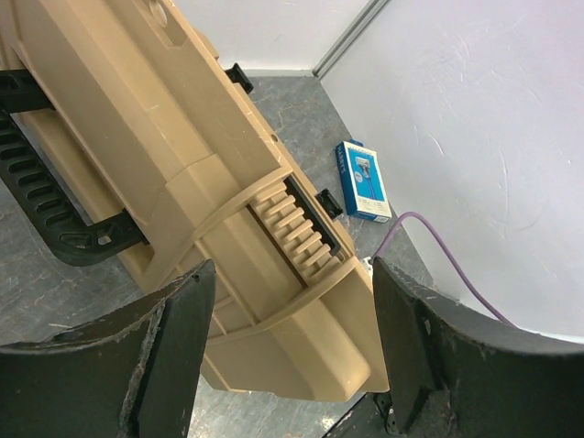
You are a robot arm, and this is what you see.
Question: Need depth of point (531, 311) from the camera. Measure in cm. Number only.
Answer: 79.3

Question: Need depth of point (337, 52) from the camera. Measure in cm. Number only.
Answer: 95.3

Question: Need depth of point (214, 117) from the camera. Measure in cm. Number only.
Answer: 17.6

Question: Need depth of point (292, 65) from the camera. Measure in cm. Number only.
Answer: 94.1

